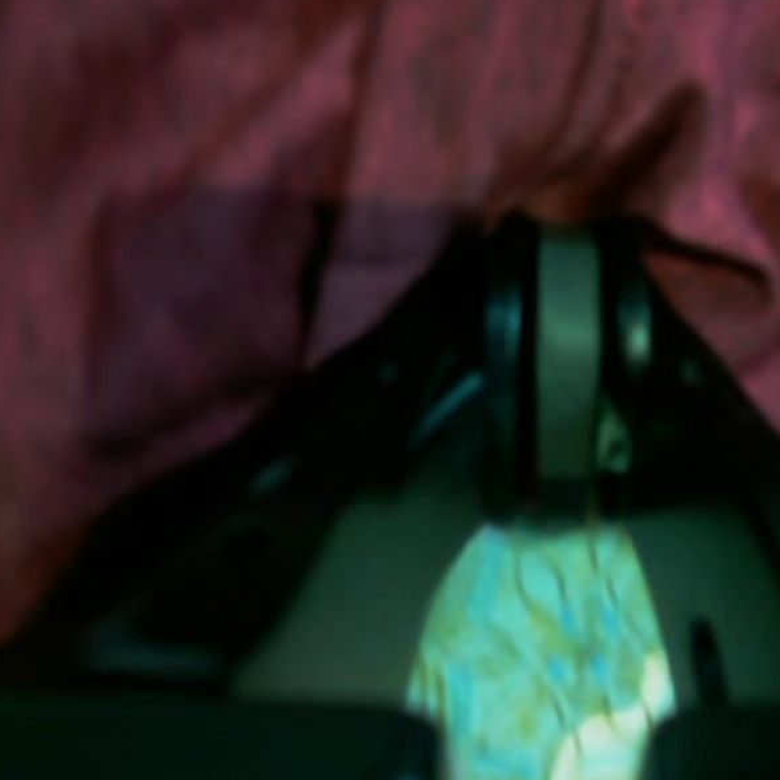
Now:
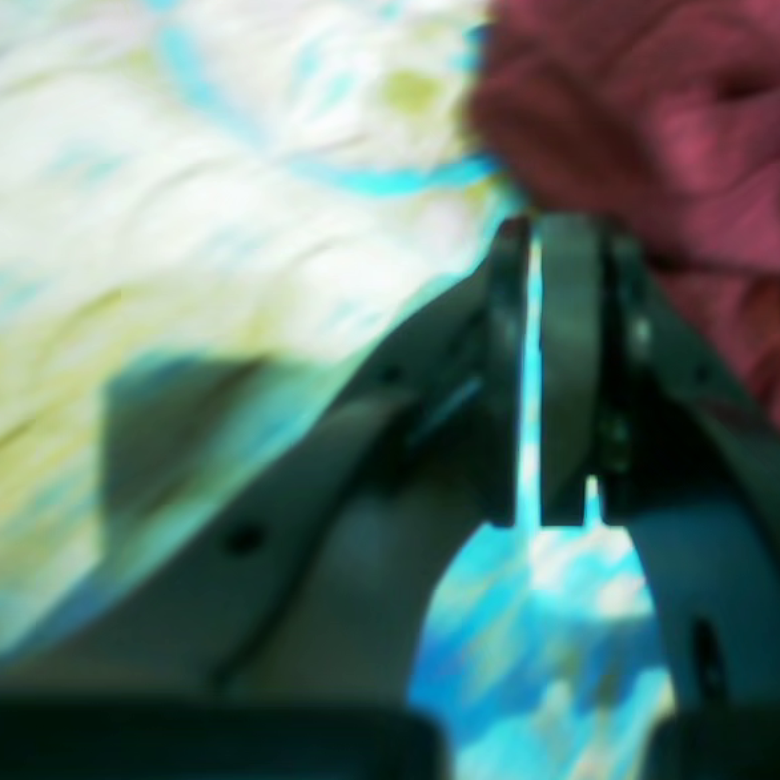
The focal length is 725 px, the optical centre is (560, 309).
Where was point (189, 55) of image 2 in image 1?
out of view
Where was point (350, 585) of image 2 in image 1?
on the gripper
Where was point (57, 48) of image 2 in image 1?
out of view
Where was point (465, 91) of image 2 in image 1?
out of view
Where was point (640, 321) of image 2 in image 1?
on the gripper
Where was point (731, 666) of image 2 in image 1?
on the gripper
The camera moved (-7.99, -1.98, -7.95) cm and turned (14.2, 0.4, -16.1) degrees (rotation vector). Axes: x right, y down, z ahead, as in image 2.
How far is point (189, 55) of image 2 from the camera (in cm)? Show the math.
Same point in image 1: out of view, so can't triangulate
Depth by eye ≈ 14.3 cm
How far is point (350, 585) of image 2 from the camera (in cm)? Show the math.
Same point in image 1: it moves with the camera, so can't triangulate
Depth by eye ≈ 6.9 cm
